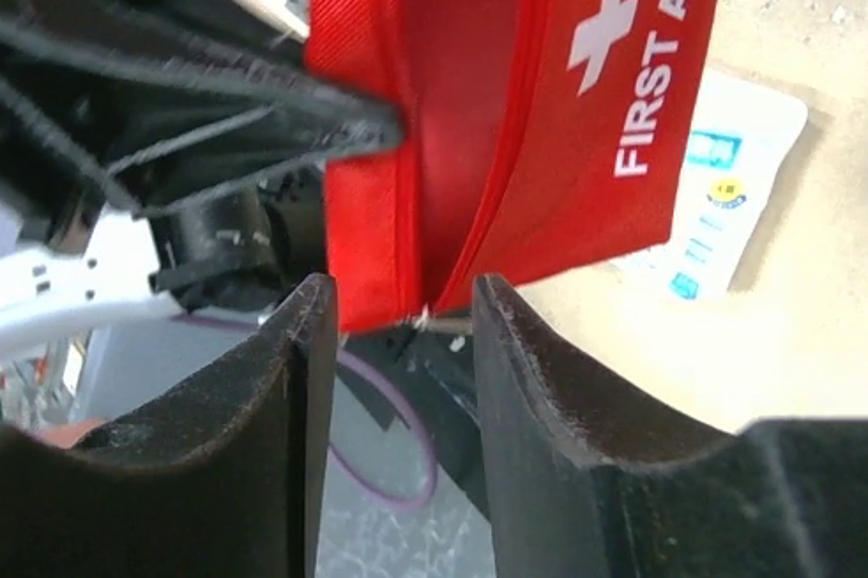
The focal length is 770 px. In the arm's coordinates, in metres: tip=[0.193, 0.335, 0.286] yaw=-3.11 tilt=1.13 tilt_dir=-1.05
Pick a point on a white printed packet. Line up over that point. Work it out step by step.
White printed packet: at (748, 117)
Where the gripper would land: (836, 253)
Error right in the image: about -0.031 m
Error up in the image: about 0.063 m
Image right, in the arm's axes = (cos(yaw), sin(yaw)) = (cos(-3.11), sin(-3.11)) = (-1.000, -0.032)
Image up, in the arm's axes = (-sin(yaw), cos(yaw)) = (0.032, -1.000)
Move = error right * image right + error up * image up = -0.031 * (-1.000, -0.032) + 0.063 * (0.032, -1.000) = (0.033, -0.062) m
Goal = tip + move = (0.193, 0.335) + (0.033, -0.062) = (0.226, 0.273) m
Distance to move = sqrt(0.033^2 + (-0.062)^2) = 0.070 m
Lined up already (within 0.02 m)? 0.070 >= 0.02, so no
